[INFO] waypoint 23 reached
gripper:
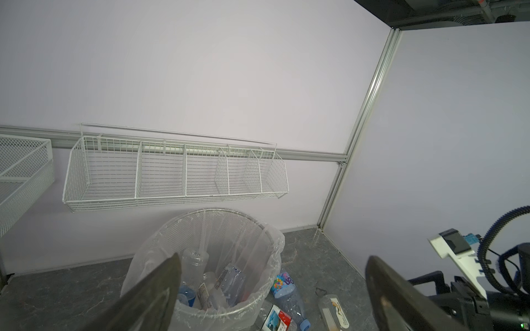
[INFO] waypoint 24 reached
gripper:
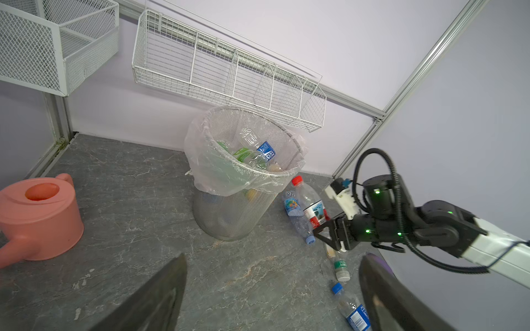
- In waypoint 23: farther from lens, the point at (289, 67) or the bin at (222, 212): the point at (289, 67)
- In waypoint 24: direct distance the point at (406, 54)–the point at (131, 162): 1.06 meters
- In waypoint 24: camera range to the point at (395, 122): 0.85 meters
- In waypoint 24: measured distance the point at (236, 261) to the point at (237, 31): 0.62 meters
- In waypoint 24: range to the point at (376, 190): 0.34 meters
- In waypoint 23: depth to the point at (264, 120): 0.68 meters
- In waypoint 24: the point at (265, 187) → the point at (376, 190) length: 0.21 meters
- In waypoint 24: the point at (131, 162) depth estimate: 0.59 meters
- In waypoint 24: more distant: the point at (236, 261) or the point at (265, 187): the point at (236, 261)
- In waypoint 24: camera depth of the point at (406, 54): 0.73 meters
